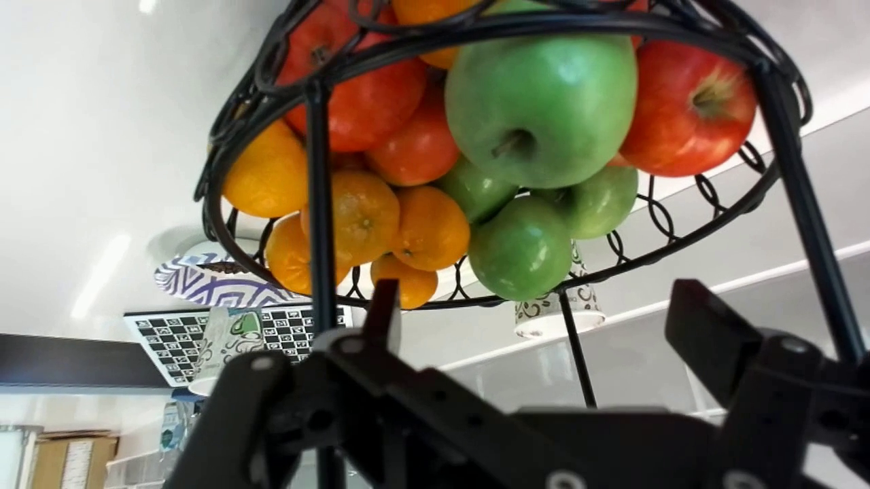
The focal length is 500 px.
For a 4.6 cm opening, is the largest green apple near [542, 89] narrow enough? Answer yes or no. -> No
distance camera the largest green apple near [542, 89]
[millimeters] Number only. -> 163
